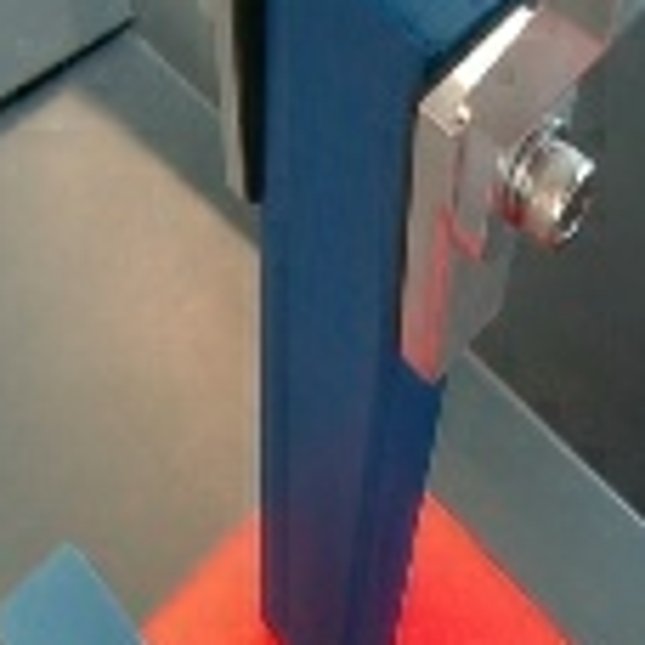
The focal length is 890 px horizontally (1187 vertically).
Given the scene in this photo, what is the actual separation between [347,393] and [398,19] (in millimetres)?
59

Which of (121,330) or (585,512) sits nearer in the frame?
(585,512)

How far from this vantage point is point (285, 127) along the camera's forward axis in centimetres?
14.7

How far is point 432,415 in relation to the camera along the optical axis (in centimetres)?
17.5

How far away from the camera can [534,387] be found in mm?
349

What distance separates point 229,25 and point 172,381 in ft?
0.71

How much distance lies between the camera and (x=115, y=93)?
0.43 m

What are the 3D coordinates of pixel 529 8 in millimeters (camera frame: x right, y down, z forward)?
(28, -32, 124)

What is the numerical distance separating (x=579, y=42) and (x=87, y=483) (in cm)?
24.6

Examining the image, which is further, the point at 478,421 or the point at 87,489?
the point at 478,421

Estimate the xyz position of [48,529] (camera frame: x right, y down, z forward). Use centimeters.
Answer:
(-9.7, 5.5, 30.7)

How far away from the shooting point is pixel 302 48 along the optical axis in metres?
0.14

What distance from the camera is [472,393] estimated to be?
1.163 ft

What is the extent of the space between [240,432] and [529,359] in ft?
0.38

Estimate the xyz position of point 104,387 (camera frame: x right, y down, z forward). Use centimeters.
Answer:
(-8.4, 1.9, 34.0)

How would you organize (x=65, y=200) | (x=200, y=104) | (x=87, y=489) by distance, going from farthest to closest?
(x=200, y=104) → (x=65, y=200) → (x=87, y=489)

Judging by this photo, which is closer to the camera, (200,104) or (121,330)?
(121,330)

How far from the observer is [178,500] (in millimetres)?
318

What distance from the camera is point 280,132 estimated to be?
0.487 ft

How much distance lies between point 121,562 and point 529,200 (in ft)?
0.74

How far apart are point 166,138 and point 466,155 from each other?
0.32m

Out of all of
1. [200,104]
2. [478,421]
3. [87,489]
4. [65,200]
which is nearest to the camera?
[87,489]

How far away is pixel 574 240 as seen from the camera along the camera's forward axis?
1.061ft
